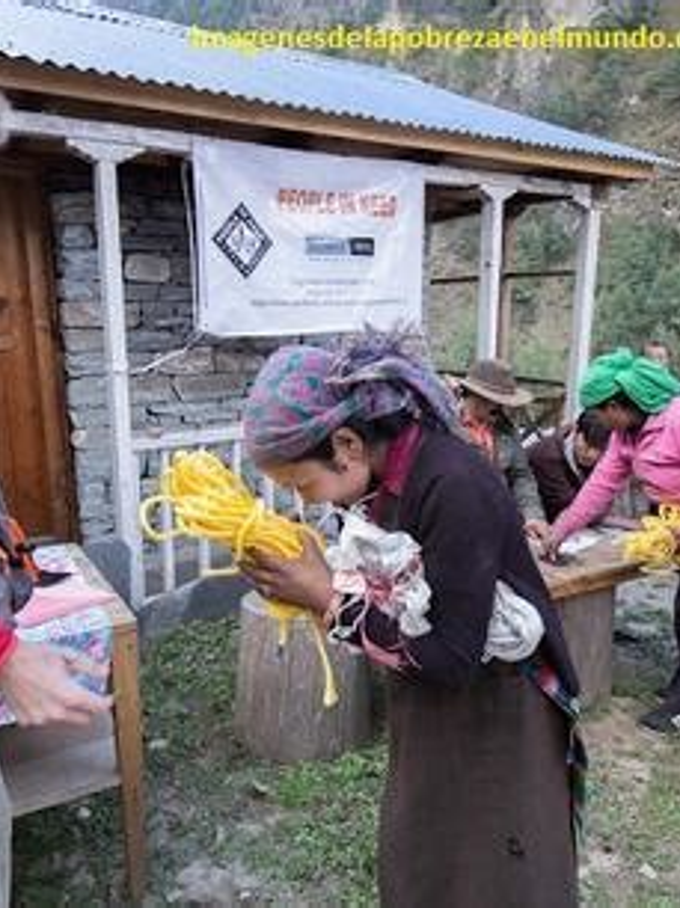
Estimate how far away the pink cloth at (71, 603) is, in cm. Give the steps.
Edges: (16, 622), (114, 594)
Physical span ≈ 32.1 cm
Span in the image = √((114 − 16)² + (622 − 594)²) = 102 px
Focal length ≈ 820 px
Distance = focal length × physical span ÷ span in the image = 820 × 32.1 ÷ 102 = 258.1 cm
